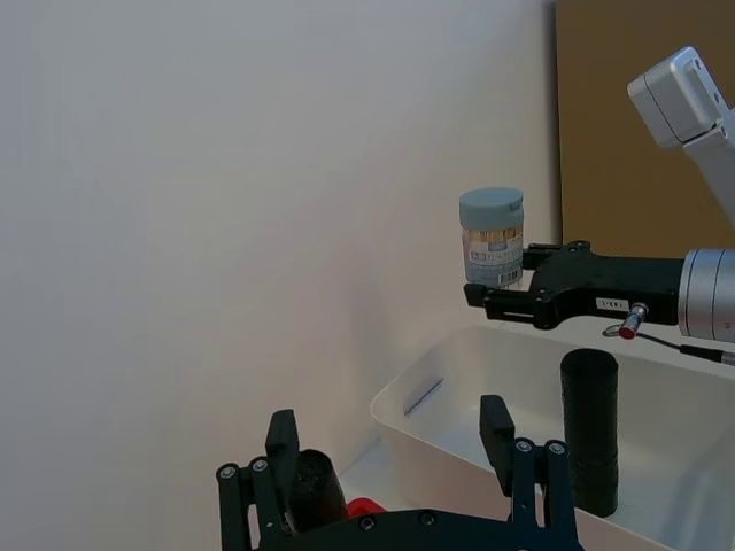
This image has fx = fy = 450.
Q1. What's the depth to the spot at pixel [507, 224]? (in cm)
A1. 34.7 cm

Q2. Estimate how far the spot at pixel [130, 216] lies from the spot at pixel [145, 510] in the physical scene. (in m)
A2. 0.247 m

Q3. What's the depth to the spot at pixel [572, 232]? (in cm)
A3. 83.9 cm

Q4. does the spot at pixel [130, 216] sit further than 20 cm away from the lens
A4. yes

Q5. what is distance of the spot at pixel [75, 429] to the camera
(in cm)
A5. 33.4 cm

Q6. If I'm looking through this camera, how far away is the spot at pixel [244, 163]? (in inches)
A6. 15.8 in

